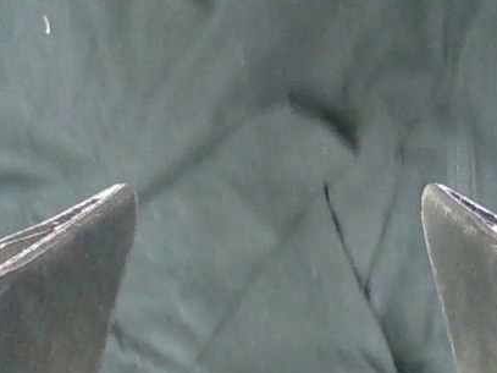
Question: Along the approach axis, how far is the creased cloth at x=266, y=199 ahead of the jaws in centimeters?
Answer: 5.2 cm in the pointing direction.

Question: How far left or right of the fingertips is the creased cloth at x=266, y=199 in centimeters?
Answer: Should be 0.8 cm to the left.

